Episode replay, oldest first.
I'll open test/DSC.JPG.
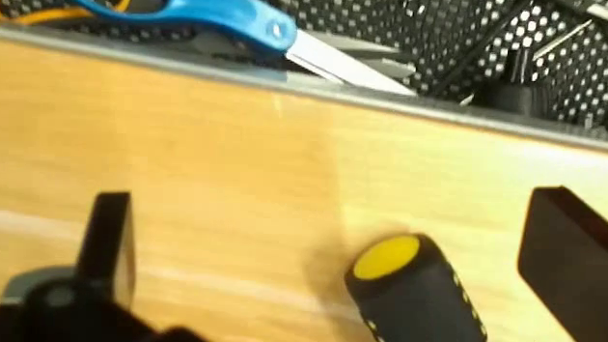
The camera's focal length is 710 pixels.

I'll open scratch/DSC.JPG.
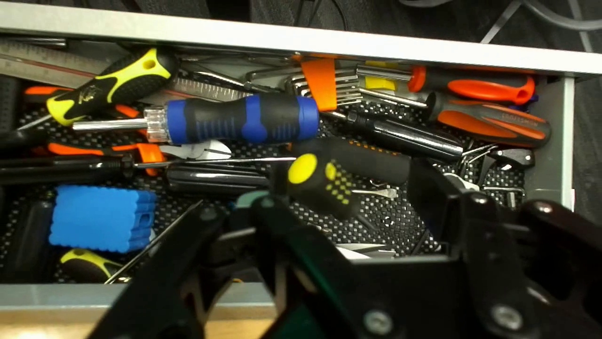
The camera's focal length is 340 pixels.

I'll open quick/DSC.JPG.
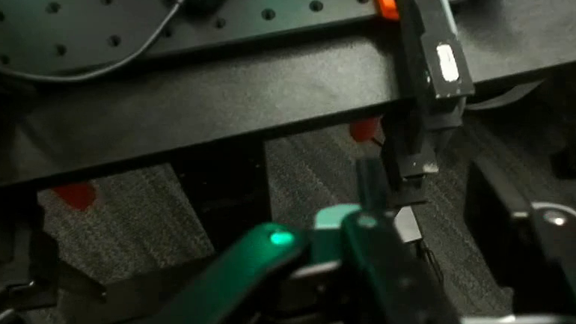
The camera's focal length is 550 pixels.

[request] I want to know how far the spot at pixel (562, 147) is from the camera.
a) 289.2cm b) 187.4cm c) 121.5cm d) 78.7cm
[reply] c
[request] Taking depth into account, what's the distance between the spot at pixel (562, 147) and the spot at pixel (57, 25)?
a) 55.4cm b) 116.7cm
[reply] b
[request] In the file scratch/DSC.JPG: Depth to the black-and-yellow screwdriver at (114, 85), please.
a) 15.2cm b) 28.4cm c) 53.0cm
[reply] b
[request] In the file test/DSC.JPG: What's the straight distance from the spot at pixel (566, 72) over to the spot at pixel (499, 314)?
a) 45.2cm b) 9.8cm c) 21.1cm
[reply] c
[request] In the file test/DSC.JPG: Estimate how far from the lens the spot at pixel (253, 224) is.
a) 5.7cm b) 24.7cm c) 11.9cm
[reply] b
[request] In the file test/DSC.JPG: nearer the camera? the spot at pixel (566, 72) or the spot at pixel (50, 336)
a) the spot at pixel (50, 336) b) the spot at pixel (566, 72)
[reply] a
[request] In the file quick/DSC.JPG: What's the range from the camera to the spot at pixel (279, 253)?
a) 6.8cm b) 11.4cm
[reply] b
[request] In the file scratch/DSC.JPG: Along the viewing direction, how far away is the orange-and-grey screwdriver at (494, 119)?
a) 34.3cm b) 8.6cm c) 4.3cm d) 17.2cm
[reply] a
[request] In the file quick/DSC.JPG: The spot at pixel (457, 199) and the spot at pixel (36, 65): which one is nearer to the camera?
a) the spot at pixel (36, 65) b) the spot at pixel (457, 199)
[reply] a
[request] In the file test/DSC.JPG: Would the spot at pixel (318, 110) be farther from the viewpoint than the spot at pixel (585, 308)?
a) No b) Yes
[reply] b
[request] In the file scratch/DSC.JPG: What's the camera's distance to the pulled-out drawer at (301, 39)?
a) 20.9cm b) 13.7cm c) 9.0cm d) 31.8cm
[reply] d
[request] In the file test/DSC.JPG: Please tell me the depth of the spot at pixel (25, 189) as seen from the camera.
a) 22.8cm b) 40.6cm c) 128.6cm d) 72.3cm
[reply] a
